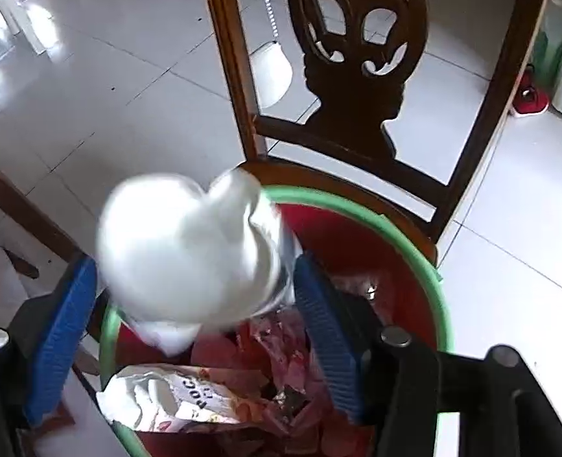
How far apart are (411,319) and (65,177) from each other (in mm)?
1260

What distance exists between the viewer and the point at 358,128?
0.49m

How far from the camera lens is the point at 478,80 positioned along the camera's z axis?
1.20 meters

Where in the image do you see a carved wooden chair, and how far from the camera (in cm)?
(361,10), 36.5 cm

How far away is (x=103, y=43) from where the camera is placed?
157.4cm

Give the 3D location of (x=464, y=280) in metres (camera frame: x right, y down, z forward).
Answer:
(0.458, 0.142, 0.914)

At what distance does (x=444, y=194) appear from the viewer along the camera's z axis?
0.48 m

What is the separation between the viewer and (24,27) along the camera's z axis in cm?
152.9

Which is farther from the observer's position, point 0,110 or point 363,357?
point 0,110

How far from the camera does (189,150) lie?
120.1 centimetres

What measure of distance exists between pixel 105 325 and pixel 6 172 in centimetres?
138.3

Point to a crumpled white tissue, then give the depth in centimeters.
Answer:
[186, 250], 9.6 centimeters

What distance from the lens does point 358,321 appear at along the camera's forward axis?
0.09m

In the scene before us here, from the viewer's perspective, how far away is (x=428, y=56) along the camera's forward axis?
127.6 centimetres

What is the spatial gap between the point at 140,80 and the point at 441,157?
112.2cm

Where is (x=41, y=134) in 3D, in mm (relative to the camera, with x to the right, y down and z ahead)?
(-939, -351, 1335)

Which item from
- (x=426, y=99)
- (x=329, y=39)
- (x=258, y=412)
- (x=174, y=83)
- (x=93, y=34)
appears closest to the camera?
(x=258, y=412)

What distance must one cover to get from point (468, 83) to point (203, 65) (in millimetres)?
982

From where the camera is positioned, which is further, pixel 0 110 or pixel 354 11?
pixel 0 110
